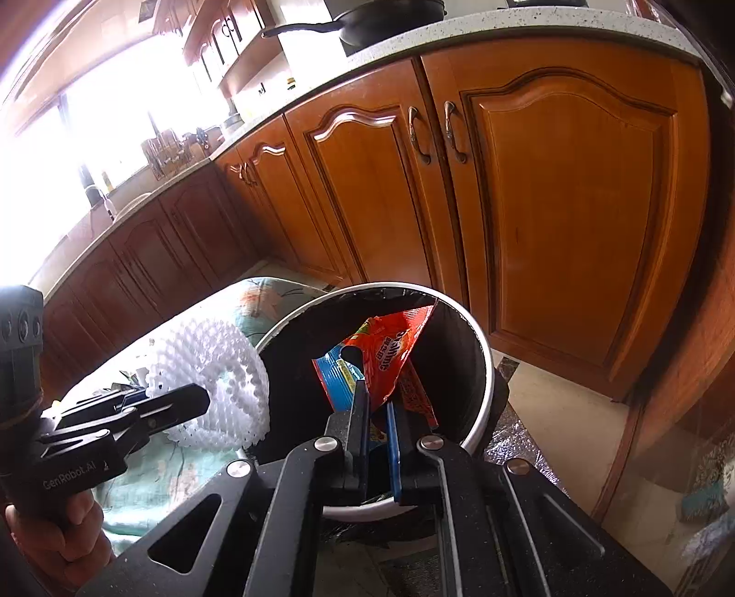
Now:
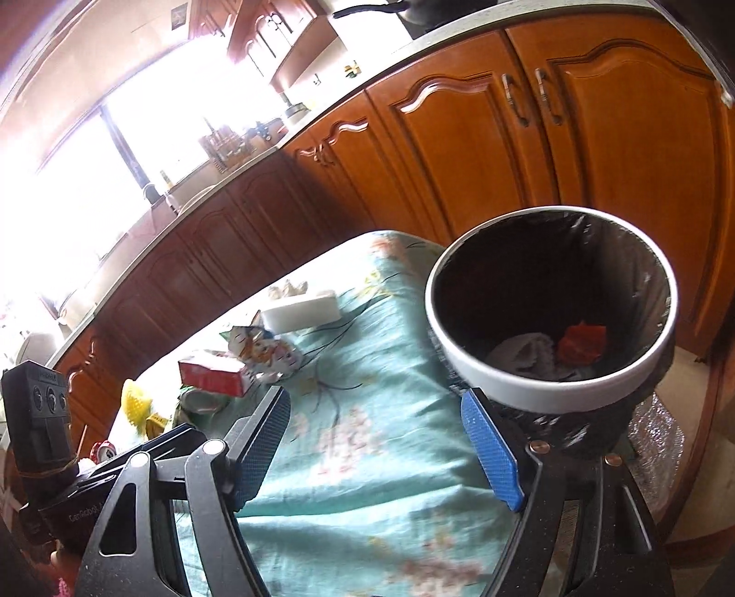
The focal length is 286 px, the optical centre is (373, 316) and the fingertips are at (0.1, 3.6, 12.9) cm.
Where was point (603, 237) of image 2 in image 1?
[445, 320]
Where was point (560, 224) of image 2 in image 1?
[398, 302]
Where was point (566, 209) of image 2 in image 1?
[408, 286]
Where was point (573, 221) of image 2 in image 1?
[413, 300]
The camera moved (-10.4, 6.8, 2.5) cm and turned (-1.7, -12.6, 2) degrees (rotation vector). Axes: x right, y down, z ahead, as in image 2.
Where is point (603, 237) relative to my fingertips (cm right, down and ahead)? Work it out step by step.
Same point in image 1: (445, 320)
Lens distortion: too large to triangulate
Depth ≈ 19.6 cm
Right of the camera ≈ 21.7 cm
Down from the camera ≈ -7.5 cm
Offset = (right, down, depth) - fingertips = (21.7, -7.5, 19.6) - (0.1, 3.6, 12.9) = (21.6, -11.1, 6.7) cm
Would the fingertips close on that exact spot? no
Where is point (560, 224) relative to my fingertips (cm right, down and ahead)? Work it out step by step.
Same point in image 1: (398, 302)
Lens distortion: too large to triangulate
Depth ≈ 23.0 cm
Right of the camera ≈ 18.7 cm
Down from the camera ≈ -9.3 cm
Offset = (right, down, depth) - fingertips = (18.7, -9.3, 23.0) - (0.1, 3.6, 12.9) = (18.6, -12.9, 10.1) cm
Would the fingertips close on that exact spot? no
